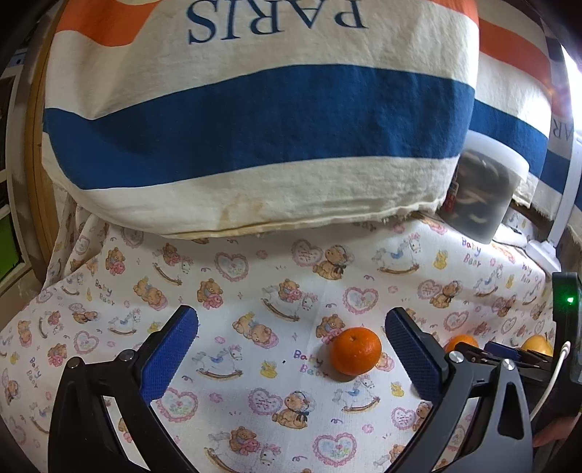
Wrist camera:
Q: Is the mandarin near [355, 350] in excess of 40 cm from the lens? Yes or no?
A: No
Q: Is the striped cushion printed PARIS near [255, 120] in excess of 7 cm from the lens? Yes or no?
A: Yes
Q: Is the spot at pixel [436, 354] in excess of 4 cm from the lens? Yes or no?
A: Yes
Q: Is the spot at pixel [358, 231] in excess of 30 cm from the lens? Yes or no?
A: No
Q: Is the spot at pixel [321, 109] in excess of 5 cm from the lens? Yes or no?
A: Yes
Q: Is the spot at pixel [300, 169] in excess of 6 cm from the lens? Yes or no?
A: Yes
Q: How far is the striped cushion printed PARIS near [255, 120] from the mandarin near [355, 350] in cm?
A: Just about 19.6 cm.
